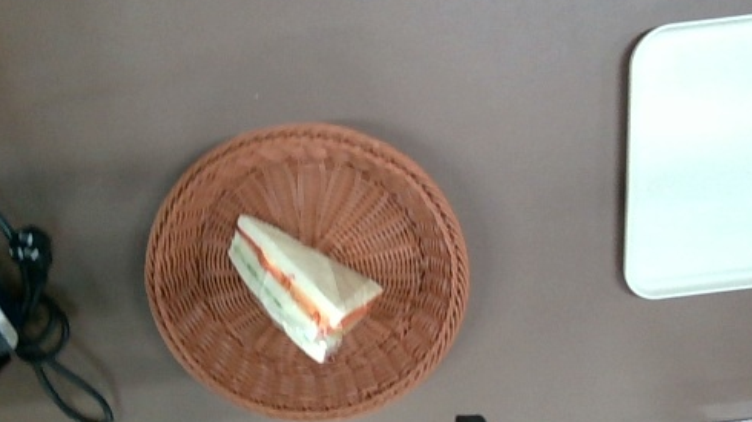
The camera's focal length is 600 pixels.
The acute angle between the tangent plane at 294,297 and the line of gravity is 46 deg.
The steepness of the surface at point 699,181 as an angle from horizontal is 1 deg.
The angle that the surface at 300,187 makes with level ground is 3 deg.
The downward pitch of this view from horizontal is 73 deg.
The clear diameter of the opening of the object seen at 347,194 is 27.3 cm.
